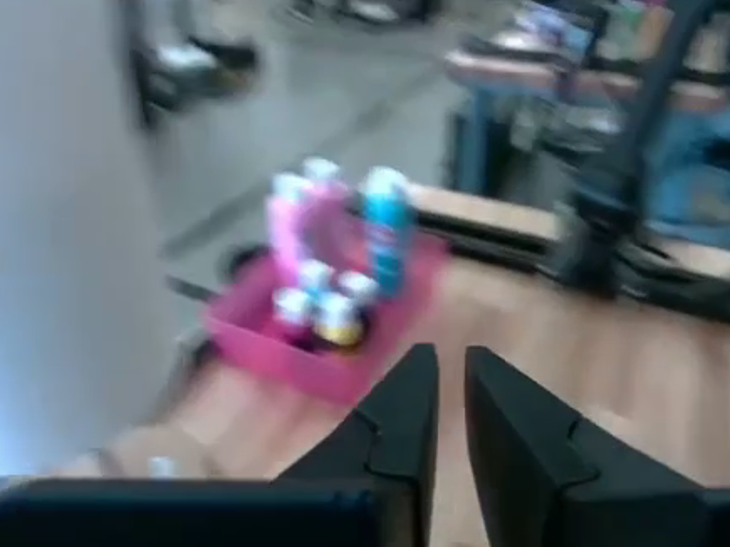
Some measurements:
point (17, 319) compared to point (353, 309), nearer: Point (17, 319).
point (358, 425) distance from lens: 7.1 centimetres.
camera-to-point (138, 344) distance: 31.3 centimetres.
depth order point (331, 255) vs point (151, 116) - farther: Point (151, 116).
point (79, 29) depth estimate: 23.2 centimetres.
